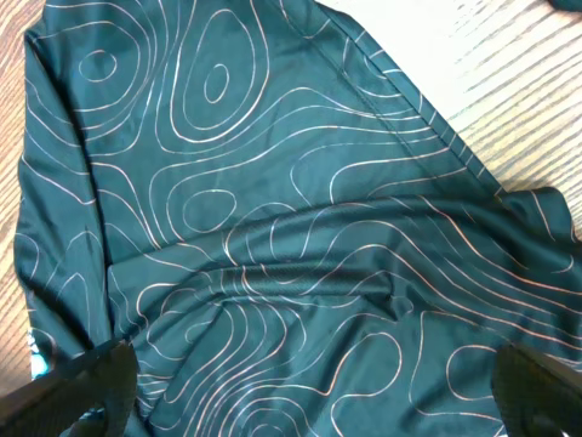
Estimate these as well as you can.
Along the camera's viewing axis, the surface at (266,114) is 25.7 centimeters out.
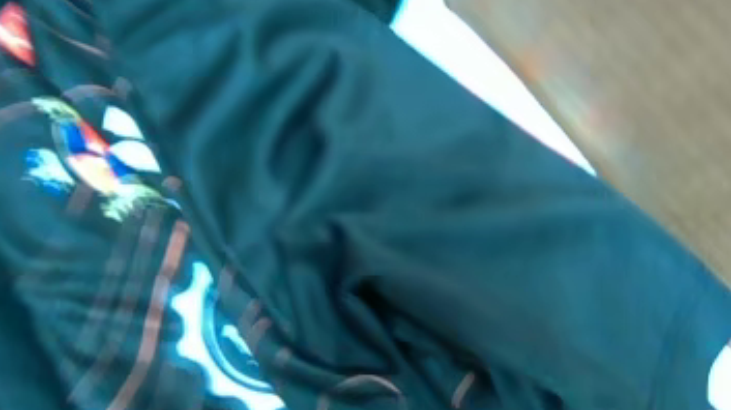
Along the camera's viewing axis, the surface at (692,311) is 20.2 centimeters out.
